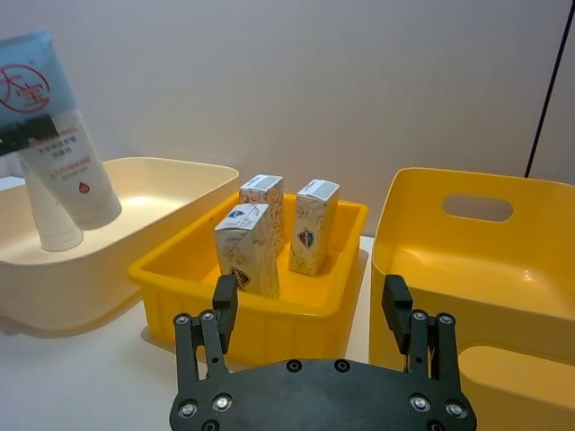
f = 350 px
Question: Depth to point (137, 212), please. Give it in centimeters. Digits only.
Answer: 59.5

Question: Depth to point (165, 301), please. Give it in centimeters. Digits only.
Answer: 29.1

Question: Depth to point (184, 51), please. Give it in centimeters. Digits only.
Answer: 53.7

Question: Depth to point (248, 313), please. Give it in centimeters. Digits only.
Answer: 25.6

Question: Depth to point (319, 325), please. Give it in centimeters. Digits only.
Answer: 24.7

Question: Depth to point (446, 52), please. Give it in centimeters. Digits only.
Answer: 41.7

